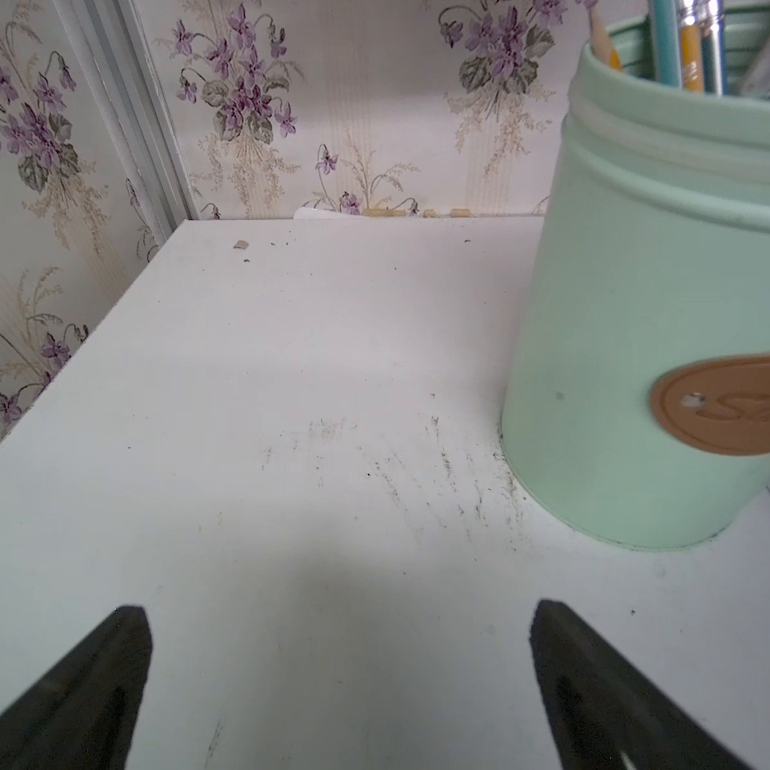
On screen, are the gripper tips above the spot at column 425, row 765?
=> yes
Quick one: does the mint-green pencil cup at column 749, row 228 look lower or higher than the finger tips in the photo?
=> higher
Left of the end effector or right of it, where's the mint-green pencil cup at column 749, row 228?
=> right
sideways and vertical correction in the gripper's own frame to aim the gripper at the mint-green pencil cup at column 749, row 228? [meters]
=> 0.090 m right, 0.073 m up
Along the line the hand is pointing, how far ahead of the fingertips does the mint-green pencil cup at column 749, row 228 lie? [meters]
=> ~0.037 m
